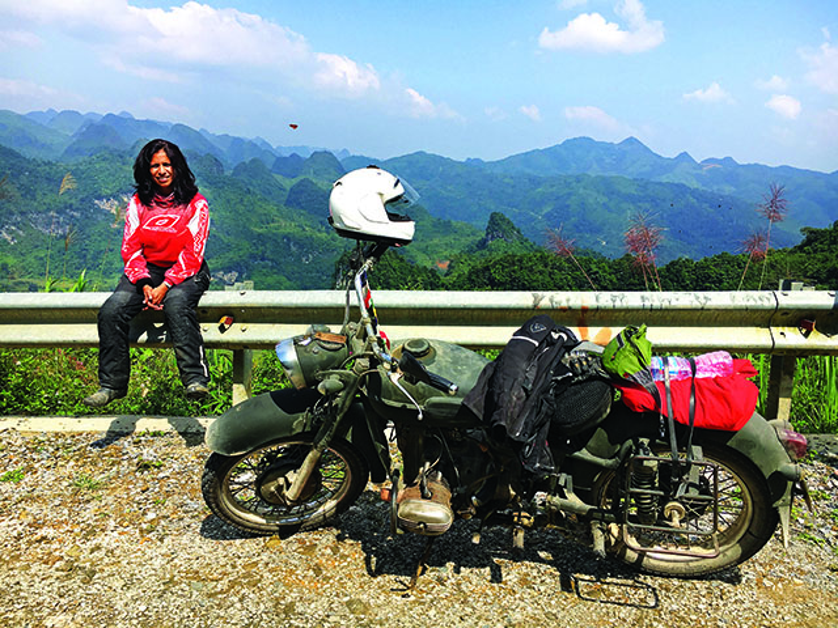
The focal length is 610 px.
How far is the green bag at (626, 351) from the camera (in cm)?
252.7
